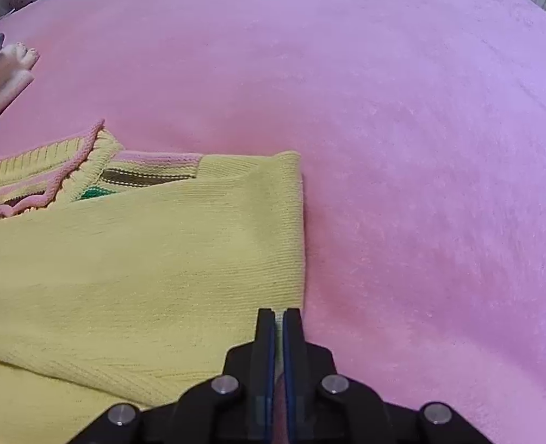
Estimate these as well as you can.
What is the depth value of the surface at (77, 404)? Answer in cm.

approximately 10.5 centimetres

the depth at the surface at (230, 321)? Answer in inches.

approximately 4.8 inches

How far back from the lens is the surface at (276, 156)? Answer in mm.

approximately 164 millimetres

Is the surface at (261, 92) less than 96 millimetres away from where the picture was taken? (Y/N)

N

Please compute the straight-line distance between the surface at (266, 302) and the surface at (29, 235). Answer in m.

approximately 0.150 metres

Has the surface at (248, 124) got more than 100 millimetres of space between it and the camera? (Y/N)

Y

